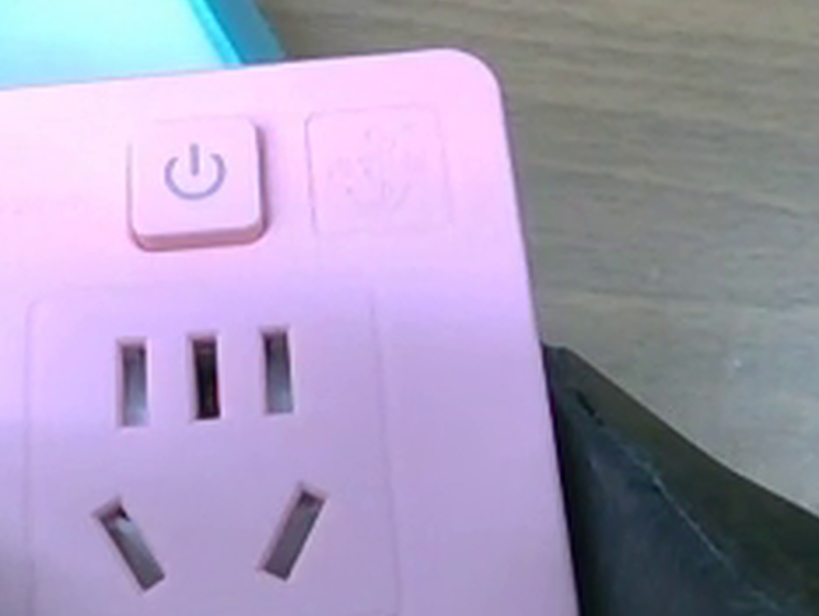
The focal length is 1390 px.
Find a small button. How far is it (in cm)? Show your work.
Location: (194, 169)
Opposite edges: (132, 188), (261, 179)
Span in pixels = √((261 − 132)² + (188 − 179)²) = 129 px
Physical span ≈ 1.2 cm
Depth = focal length × physical span / span in pixels = 1390 × 1.2 / 129 = 12.9 cm
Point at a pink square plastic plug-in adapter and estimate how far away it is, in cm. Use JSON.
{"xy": [218, 495], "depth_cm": 11.7}
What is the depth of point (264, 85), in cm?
13.2
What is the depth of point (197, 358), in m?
0.123
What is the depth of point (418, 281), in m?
0.122
